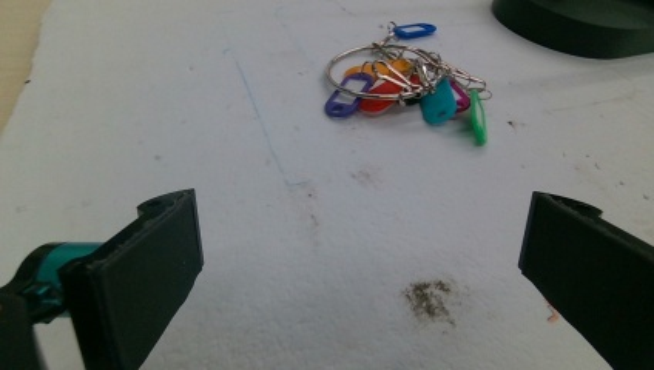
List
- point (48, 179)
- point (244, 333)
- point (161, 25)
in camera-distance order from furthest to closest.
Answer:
point (161, 25)
point (48, 179)
point (244, 333)

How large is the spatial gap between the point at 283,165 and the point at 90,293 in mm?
139

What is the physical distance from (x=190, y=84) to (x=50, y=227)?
123 mm

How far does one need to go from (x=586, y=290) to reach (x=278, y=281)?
0.107 m

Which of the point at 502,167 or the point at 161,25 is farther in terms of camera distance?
the point at 161,25

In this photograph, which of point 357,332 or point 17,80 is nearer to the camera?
point 357,332

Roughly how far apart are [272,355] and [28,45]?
30.7 cm

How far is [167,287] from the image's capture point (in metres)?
0.073

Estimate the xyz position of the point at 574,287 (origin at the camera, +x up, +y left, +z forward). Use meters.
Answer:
(-0.024, -0.057, 0.077)

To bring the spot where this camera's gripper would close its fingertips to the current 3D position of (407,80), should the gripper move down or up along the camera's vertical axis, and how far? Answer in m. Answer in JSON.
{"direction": "up", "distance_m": 0.075}

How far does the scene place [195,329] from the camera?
12.8 cm

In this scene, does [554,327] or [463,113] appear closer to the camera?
[554,327]

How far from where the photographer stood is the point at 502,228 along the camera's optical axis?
0.176m

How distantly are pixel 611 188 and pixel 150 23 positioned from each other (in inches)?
14.10

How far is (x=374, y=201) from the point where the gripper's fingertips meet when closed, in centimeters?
6.7

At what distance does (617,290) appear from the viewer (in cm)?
6.7

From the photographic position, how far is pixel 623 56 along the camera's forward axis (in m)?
0.333

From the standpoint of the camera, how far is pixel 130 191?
166 mm

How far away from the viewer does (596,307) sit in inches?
2.82

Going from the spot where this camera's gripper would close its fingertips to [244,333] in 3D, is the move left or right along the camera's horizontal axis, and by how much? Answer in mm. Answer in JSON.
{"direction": "left", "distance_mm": 42}

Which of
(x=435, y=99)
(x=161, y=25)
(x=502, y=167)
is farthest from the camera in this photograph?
(x=161, y=25)

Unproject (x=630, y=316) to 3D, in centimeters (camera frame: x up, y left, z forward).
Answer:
(-2.6, -5.9, 6.5)

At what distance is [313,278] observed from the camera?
5.79 inches

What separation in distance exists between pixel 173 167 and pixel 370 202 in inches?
4.23

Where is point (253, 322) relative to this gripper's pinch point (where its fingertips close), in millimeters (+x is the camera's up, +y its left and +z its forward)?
(-47, 39, 19)

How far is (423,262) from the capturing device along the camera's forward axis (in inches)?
6.21

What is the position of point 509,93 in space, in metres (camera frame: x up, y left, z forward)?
(0.074, -0.146, 0.266)
